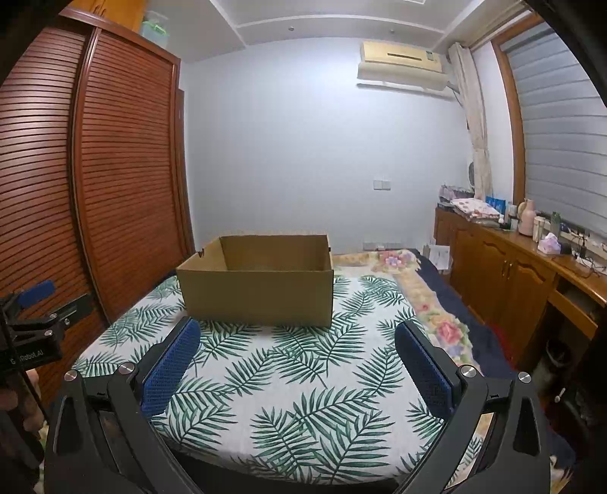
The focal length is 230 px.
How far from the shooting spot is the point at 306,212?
224.9 cm

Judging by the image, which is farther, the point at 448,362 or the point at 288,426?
the point at 288,426

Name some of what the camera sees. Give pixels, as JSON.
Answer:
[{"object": "wooden cabinet", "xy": [505, 274]}]

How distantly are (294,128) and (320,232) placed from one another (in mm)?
1050

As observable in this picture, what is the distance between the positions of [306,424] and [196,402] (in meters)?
0.16

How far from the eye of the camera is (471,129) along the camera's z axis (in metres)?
1.45

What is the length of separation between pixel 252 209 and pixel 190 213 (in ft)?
2.43

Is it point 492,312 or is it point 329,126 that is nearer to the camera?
point 492,312

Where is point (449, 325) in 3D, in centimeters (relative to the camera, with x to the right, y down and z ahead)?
(59.9, 28.9, 74.5)

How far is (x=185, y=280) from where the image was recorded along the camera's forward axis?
1.403ft

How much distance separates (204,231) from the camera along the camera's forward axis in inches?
95.52

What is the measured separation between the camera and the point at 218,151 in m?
2.12

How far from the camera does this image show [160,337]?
0.40 meters

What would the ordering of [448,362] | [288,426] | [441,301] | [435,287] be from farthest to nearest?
1. [435,287]
2. [441,301]
3. [288,426]
4. [448,362]

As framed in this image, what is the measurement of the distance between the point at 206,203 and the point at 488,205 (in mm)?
2692

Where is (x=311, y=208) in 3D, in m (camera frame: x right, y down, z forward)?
(0.134, -0.418, 2.232)

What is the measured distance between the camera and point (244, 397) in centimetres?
28.1

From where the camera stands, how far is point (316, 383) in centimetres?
30.9
